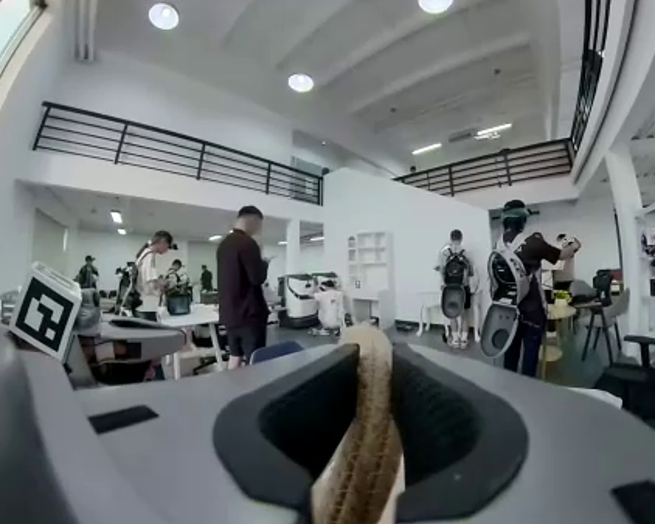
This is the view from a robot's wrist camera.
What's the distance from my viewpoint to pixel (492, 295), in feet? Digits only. 5.3
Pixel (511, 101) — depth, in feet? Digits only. 15.2
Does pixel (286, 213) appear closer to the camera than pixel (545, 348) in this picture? No
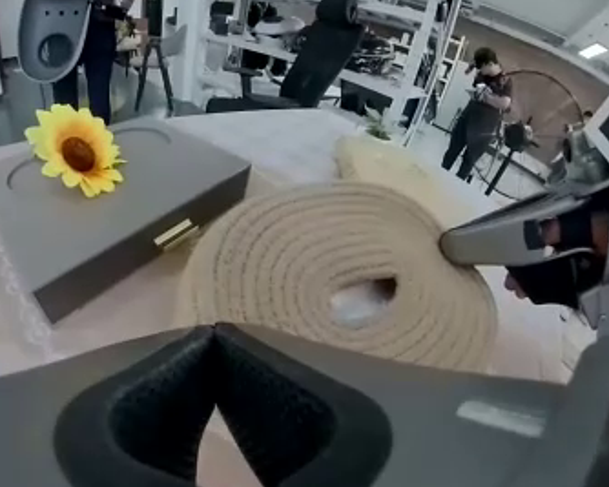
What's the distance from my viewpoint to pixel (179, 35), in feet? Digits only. 6.1
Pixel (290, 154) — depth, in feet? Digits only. 1.4
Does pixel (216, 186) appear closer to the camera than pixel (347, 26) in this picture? Yes
